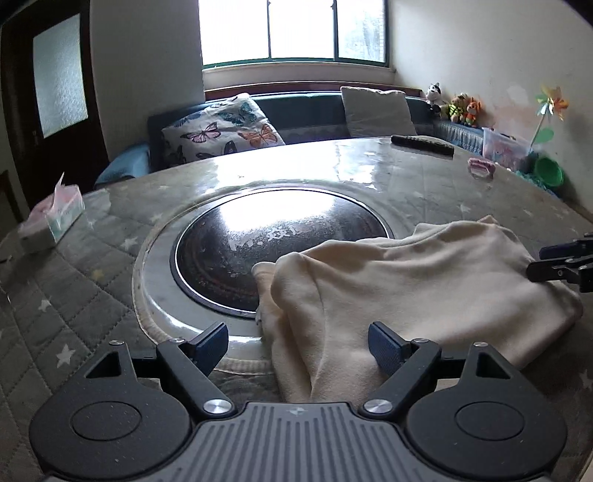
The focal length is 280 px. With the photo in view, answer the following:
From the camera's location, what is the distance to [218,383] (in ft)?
0.510

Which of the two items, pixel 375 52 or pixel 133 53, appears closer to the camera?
pixel 133 53

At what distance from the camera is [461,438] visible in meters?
0.044

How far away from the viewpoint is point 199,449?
0.046m

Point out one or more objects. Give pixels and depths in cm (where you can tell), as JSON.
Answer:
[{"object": "clear plastic storage box", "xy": [504, 148]}, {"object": "cream soft-knit garment", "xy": [408, 289], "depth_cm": 18.7}, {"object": "pink hair scrunchie", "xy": [482, 169], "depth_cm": 48.3}, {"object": "green plastic bowl", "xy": [549, 174]}, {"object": "round quilted grey tabletop", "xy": [93, 297], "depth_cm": 21.5}, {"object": "dark remote control", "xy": [423, 145], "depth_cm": 58.4}]

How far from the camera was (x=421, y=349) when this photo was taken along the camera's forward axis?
9.3 cm

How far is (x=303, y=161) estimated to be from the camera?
18.96 inches

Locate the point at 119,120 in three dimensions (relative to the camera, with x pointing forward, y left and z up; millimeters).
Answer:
(1395, 1211, 953)

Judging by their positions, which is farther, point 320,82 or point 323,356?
point 320,82

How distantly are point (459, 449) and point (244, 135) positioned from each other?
5.209 ft

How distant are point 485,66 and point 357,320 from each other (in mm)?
2485

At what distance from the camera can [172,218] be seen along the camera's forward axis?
0.333 m

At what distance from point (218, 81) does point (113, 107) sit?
39.22 inches

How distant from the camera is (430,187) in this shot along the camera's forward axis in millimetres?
388

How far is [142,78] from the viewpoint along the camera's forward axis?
1.305 m

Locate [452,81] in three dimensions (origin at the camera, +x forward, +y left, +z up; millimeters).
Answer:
(1786, -1375, 1609)

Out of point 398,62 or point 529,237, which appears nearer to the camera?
point 529,237

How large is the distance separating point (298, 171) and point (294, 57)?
2518 millimetres
